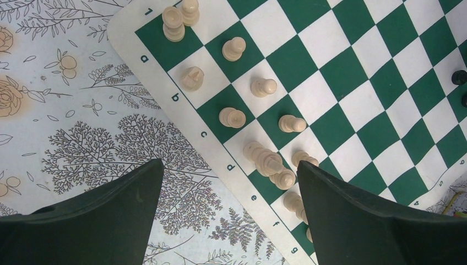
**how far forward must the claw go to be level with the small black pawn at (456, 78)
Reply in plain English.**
Measured along the approach axis, the fingertips are short of the small black pawn at (456, 78) by 12.4 centimetres.

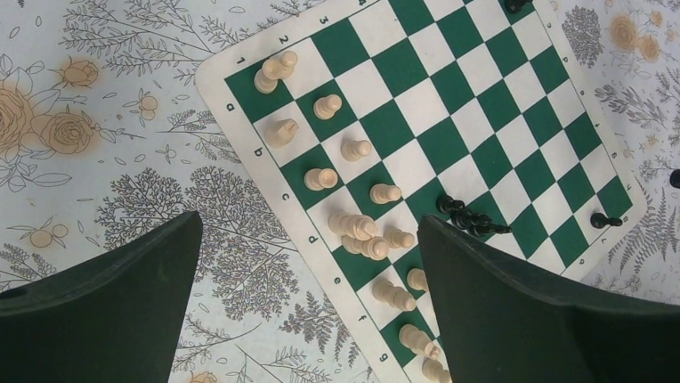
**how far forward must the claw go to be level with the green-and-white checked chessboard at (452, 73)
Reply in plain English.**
Measured along the approach axis, the fingertips are short of the green-and-white checked chessboard at (452, 73) by 19.7 centimetres.

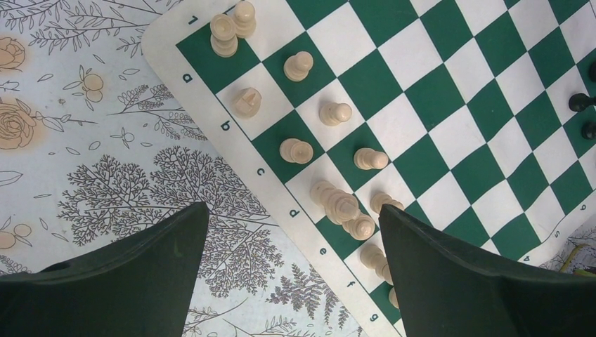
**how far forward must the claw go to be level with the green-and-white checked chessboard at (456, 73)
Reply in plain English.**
Measured along the approach axis, the fingertips are short of the green-and-white checked chessboard at (456, 73) by 12.4 centimetres.

